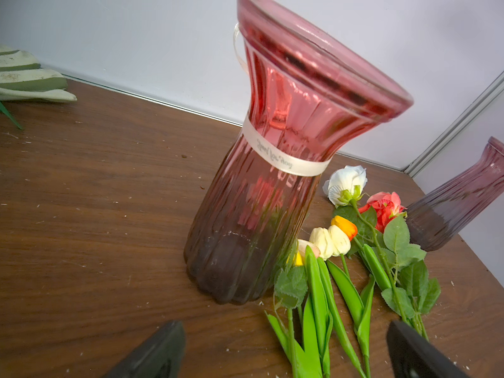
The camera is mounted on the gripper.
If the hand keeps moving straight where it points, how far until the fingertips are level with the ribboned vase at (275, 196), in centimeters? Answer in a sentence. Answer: Depth-wise, along the approach, the ribboned vase at (275, 196) lies in front of the fingers by 6.3 centimeters.
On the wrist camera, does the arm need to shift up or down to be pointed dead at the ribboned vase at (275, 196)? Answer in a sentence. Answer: From the wrist cam's viewpoint, getting the tool on the ribboned vase at (275, 196) means going up.
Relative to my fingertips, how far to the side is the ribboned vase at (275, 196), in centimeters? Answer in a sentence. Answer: I need to move sideways to line up with the ribboned vase at (275, 196), and the move is 0.5 centimeters left.
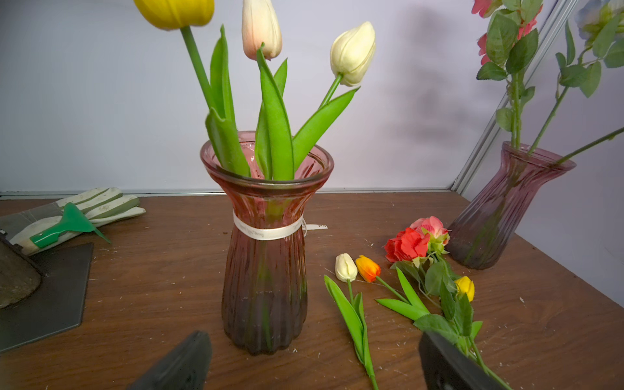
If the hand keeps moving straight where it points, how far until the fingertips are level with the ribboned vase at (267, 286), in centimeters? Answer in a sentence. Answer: Depth-wise, along the approach, the ribboned vase at (267, 286) lies in front of the fingers by 8.8 centimeters.
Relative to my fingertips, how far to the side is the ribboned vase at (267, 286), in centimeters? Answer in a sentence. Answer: I need to move sideways to line up with the ribboned vase at (267, 286), and the move is 4.1 centimeters left.
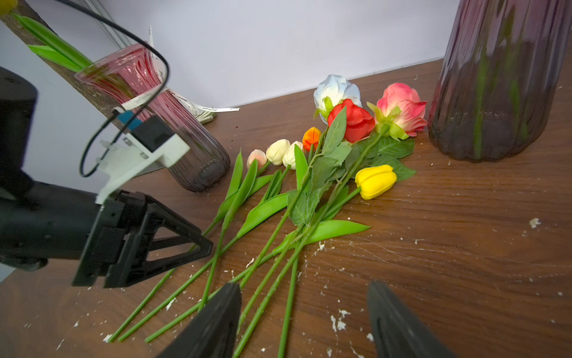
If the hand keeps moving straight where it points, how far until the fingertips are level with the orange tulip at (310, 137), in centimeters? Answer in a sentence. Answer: Depth-wise, along the approach, the orange tulip at (310, 137) lies in front of the fingers by 26.0 centimeters.
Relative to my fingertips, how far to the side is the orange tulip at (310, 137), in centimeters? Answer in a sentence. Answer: I need to move sideways to line up with the orange tulip at (310, 137), and the move is 2.5 centimeters right.
